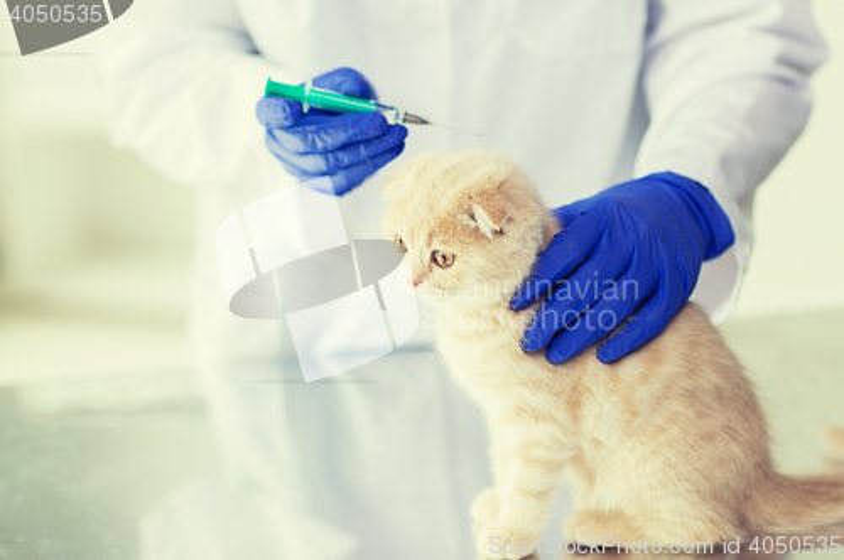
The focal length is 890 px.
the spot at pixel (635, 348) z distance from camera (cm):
49.0
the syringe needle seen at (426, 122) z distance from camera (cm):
53.5
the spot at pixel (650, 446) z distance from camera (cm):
48.3
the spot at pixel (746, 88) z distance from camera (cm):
66.0
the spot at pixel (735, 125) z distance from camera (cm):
64.5
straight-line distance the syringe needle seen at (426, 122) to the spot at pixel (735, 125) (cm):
25.0
